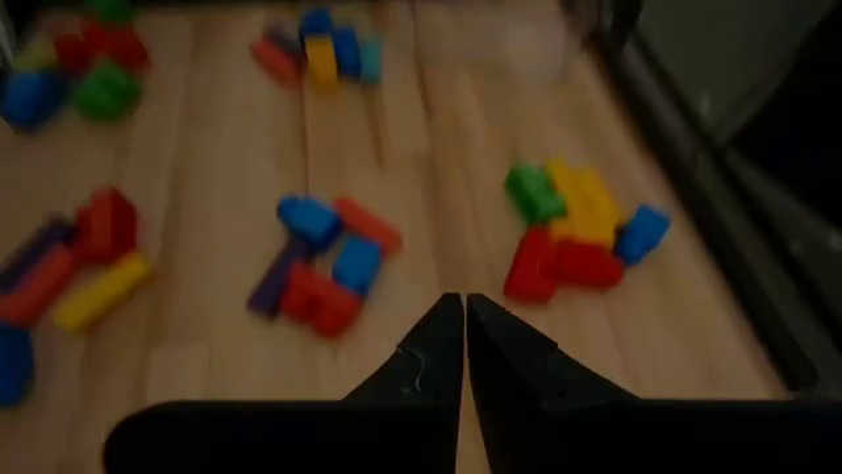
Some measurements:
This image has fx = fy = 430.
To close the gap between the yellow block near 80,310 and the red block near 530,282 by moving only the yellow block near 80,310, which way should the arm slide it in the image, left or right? Right.
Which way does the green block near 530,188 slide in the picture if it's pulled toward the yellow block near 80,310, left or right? Left.
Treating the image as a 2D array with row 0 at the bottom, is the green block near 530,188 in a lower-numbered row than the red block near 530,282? No.
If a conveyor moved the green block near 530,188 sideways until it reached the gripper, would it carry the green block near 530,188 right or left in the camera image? Left.
